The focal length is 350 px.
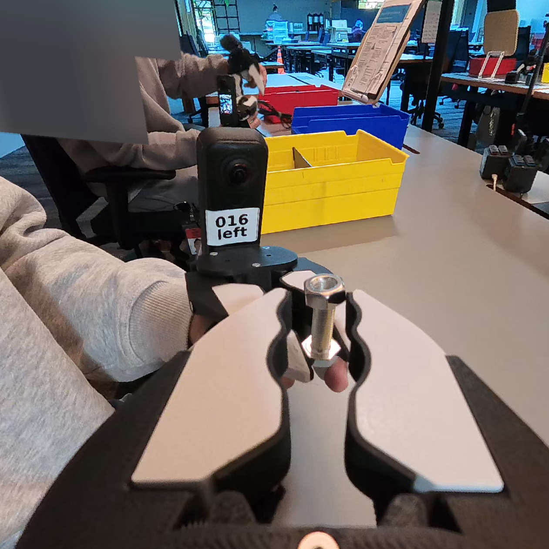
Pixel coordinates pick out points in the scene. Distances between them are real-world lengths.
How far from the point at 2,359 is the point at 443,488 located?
29.7cm

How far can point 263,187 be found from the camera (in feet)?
0.850

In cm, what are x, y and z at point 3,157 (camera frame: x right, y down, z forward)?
(-278.7, -118.4, 427.2)

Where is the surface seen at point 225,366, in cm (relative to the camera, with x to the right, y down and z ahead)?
(-1.2, 2.4, 9.0)

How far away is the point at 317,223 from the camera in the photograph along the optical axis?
603 mm

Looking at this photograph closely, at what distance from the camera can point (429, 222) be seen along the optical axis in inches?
23.28

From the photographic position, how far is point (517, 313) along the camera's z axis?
37.4 centimetres

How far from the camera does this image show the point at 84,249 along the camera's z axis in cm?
38.8

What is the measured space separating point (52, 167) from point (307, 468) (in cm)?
110.0

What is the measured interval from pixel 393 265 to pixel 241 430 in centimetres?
45.4

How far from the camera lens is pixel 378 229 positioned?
586 mm

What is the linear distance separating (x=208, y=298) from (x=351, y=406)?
14.5 cm

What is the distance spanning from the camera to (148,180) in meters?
1.054

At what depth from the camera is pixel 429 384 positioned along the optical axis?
0.260 feet

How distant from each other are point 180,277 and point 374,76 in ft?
3.906

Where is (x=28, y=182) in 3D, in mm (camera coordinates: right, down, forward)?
(-2059, -752, 3417)

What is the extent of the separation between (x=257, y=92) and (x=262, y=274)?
1.280m

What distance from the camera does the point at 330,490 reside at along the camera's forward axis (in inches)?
9.25
